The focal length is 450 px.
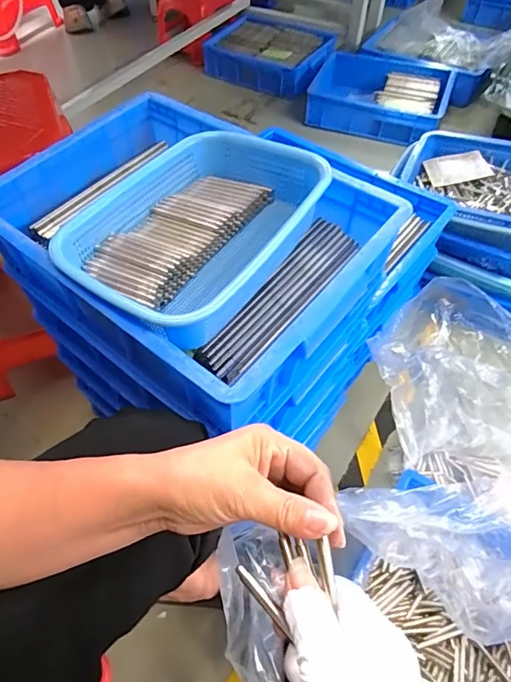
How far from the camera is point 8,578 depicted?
309 millimetres

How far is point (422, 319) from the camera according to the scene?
3.126 ft

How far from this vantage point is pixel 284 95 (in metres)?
1.57

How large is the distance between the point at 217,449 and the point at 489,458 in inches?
26.64

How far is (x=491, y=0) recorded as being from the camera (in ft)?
6.03

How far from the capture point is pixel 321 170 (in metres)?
0.50

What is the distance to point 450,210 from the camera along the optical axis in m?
0.79

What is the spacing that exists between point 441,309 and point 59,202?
76.4 cm

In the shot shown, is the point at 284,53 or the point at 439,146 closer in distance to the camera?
the point at 439,146

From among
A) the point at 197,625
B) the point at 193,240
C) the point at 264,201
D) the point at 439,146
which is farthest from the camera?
the point at 439,146

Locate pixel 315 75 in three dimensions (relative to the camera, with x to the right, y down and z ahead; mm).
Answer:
(194, -889, 1522)

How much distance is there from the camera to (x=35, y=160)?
521 millimetres

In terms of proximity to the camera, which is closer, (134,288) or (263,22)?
(134,288)

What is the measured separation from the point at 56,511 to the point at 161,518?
70 millimetres

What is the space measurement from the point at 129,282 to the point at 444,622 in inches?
25.53

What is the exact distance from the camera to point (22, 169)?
51.1 cm

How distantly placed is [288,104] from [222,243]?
1251 mm

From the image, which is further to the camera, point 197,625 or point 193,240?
point 197,625

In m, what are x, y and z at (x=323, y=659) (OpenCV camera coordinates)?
(0.034, 0.163, 0.244)

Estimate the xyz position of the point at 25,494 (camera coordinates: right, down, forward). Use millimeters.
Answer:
(-158, 104, 299)

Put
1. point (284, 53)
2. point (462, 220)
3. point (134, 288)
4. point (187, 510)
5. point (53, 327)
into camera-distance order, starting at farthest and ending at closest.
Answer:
point (284, 53), point (462, 220), point (53, 327), point (134, 288), point (187, 510)

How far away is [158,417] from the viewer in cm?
41.0

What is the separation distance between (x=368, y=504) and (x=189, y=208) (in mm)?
397
